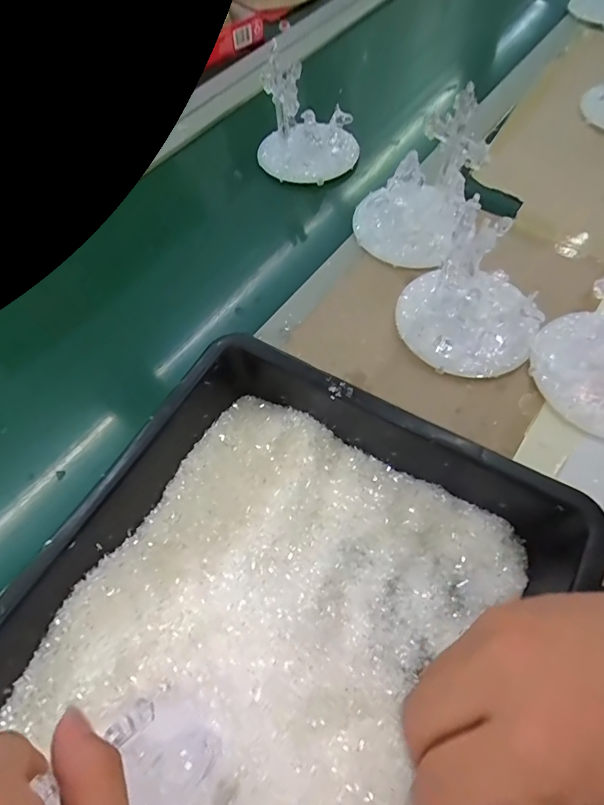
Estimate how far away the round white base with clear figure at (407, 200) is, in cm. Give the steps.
Edge pixels: (477, 103), (358, 245)
Actual span ≈ 18.6 cm
Span in pixels = √((477 - 358)² + (245 - 103)²) = 185 px
Focal length ≈ 440 px
Distance from the camera = focal length · actual span / span in pixels = 440 · 18.6 / 185 = 44.2 cm
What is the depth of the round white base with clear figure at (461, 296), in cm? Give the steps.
Edge pixels: (511, 220), (417, 356)
Actual span ≈ 14.7 cm
Span in pixels = √((511 - 417)² + (356 - 220)²) = 165 px
Distance from the camera = focal length · actual span / span in pixels = 440 · 14.7 / 165 = 39.2 cm
